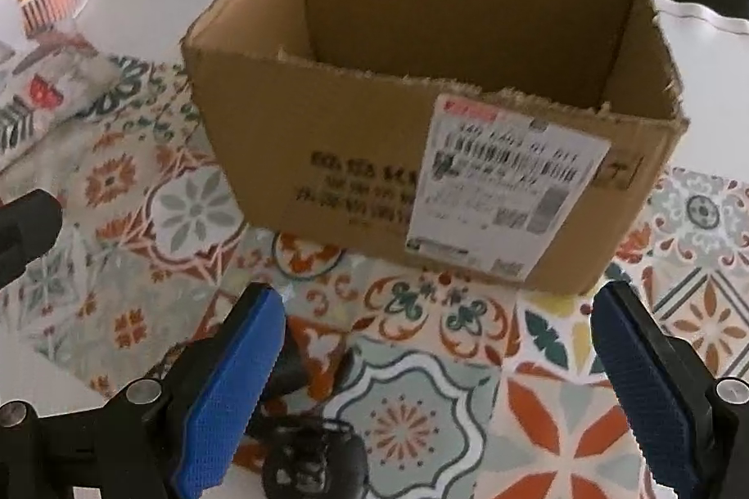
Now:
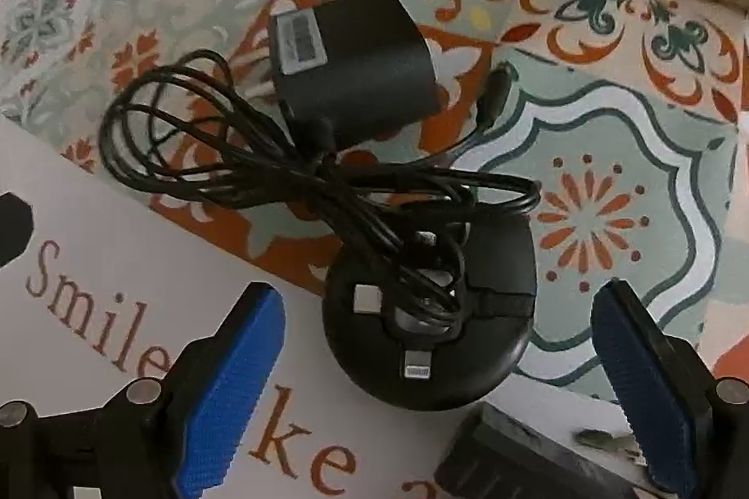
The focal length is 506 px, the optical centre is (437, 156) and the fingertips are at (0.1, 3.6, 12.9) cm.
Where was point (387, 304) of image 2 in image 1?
[293, 477]
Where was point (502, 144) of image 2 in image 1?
[352, 392]
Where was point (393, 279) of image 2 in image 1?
[293, 468]
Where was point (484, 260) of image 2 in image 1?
[339, 455]
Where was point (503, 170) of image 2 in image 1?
[352, 409]
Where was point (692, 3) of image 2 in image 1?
[478, 286]
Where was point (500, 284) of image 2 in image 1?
[349, 467]
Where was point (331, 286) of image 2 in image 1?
[265, 470]
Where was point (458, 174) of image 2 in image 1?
[320, 420]
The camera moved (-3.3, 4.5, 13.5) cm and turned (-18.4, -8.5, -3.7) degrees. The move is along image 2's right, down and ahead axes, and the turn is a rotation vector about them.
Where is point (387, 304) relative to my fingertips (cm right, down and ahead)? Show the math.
In image 1: (293, 477)
Lens distortion: too large to triangulate
Depth: about 11.6 cm
Right of the camera = (x - centre x) * depth / focal length = (387 - 437) * 11.6 / 506 = -1.1 cm
Down from the camera = (y - centre y) * depth / focal length = (304 - 156) * 11.6 / 506 = 3.4 cm
Offset = (right, down, depth) - fingertips = (-1.1, 3.4, 11.6) - (0.1, 3.6, 12.9) = (-1.2, -0.2, -1.3) cm
Is that point where the fingertips would close? yes
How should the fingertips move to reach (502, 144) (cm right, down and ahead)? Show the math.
In image 1: (352, 392)
Lens distortion: too large to triangulate
Depth: about 16.0 cm
Right of the camera = (x - centre x) * depth / focal length = (502 - 437) * 16.0 / 506 = 2.1 cm
Down from the camera = (y - centre y) * depth / focal length = (144 - 156) * 16.0 / 506 = -0.4 cm
Offset = (right, down, depth) - fingertips = (2.1, -0.4, 16.0) - (0.1, 3.6, 12.9) = (2.0, -4.0, 3.1) cm
Is that point where the fingertips would close? no
